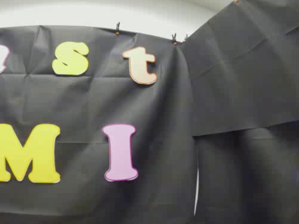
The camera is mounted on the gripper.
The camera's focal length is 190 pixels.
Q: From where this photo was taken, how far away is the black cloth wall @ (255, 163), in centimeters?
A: 61 cm.
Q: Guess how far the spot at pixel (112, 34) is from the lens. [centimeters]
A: 112 cm.
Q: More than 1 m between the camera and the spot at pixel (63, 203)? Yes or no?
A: No.
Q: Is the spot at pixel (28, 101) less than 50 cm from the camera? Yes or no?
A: No.
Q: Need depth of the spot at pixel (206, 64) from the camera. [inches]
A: 36 in.
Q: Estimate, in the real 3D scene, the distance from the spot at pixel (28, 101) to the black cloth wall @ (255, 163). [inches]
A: 40 in.
